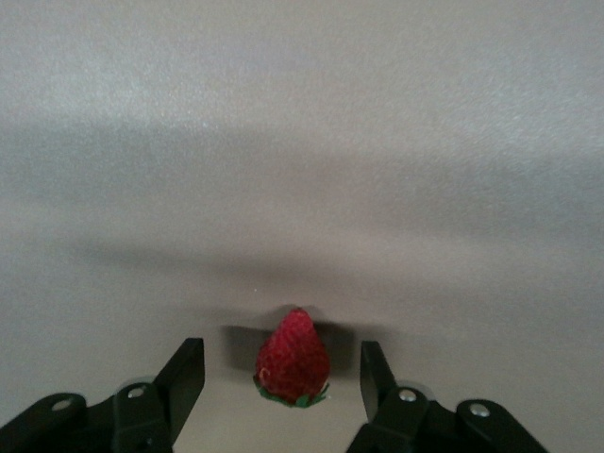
[INFO] in-hand camera vertical offset from the gripper axis to the red strawberry (millimeters; count down as positive): -13
[INFO] lateral correction for the red strawberry (millimeters; use signs: + is right): 6
[INFO] the red strawberry depth value (millimeters): 141
